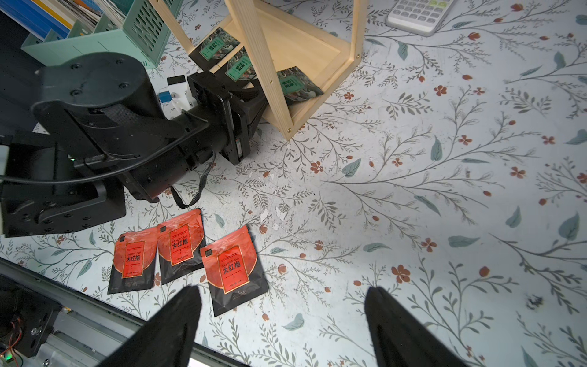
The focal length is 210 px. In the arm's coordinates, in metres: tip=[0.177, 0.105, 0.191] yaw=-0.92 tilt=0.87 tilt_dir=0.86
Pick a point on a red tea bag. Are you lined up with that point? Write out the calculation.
Red tea bag: pixel (135, 247)
Spot straight below the gripper: (320, 279)
Error right in the picture ≈ -0.298 m
Error up in the picture ≈ 0.038 m
Picture right, in the arm's axes = (cos(yaw), sin(yaw)) = (cos(-0.92), sin(-0.92)) = (0.606, -0.796)
Picture up, in the arm's axes = (-sin(yaw), cos(yaw)) = (0.796, 0.606)
Move = error right × picture right + error up × picture up = -0.298 × (0.606, -0.796) + 0.038 × (0.796, 0.606) = (-0.150, 0.260) m
New position = tip + move = (0.177, 0.105) + (-0.150, 0.260) = (0.027, 0.365) m
Length of the move = √((-0.150)² + 0.260²) = 0.300 m
Lined up (within 0.02 m)? 0.300 ≥ 0.02, so no
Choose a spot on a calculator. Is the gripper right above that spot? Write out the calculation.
Calculator: pixel (416, 17)
Spot straight below the gripper: (320, 279)
Error right in the picture ≈ 0.181 m
Error up in the picture ≈ 0.373 m
Picture right, in the arm's axes = (cos(yaw), sin(yaw)) = (cos(-0.92), sin(-0.92)) = (0.606, -0.796)
Picture up, in the arm's axes = (-sin(yaw), cos(yaw)) = (0.796, 0.606)
Move = error right × picture right + error up × picture up = 0.181 × (0.606, -0.796) + 0.373 × (0.796, 0.606) = (0.407, 0.082) m
New position = tip + move = (0.177, 0.105) + (0.407, 0.082) = (0.584, 0.187) m
Length of the move = √(0.407² + 0.082²) = 0.415 m
Lined up (within 0.02 m)? 0.415 ≥ 0.02, so no
